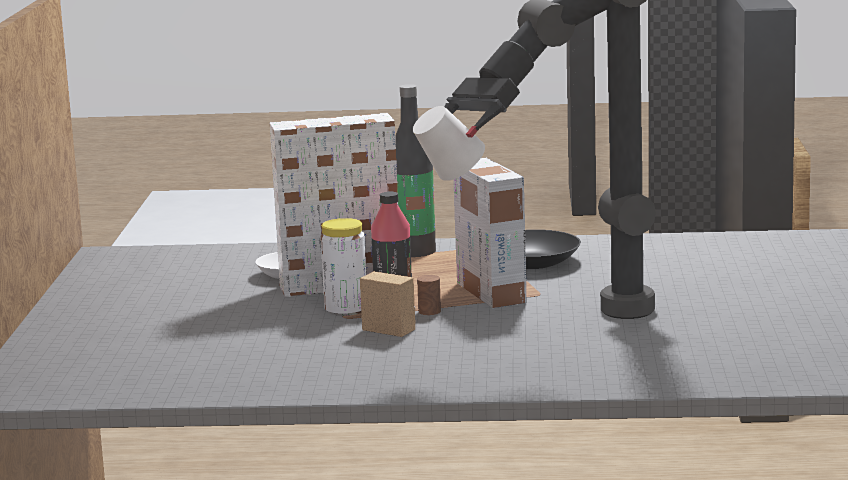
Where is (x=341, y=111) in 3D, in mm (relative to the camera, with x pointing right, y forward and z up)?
(-341, 7627, 531)

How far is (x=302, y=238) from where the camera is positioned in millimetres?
3060

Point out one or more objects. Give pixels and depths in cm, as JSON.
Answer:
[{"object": "cup", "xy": [447, 143], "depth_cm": 272.0}, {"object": "jar", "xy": [342, 265], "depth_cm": 294.3}]

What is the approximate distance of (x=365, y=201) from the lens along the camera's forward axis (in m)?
3.065

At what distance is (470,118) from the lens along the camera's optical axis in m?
7.403

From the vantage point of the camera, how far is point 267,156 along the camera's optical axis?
22.650 ft

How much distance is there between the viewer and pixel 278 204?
3.040 metres

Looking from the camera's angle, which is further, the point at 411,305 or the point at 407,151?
the point at 407,151

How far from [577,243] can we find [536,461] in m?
0.955

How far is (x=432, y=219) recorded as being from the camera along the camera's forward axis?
10.749 ft

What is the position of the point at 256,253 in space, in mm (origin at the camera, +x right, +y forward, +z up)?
(-303, 3339, -24)

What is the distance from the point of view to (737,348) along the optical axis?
2757 millimetres

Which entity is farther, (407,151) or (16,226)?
(407,151)

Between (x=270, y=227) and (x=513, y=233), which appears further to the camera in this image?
(x=270, y=227)

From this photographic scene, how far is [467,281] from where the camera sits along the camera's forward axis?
3.068 metres

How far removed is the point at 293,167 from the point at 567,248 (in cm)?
52.6

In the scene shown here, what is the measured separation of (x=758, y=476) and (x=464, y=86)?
57.91 inches

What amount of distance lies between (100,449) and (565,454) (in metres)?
1.073
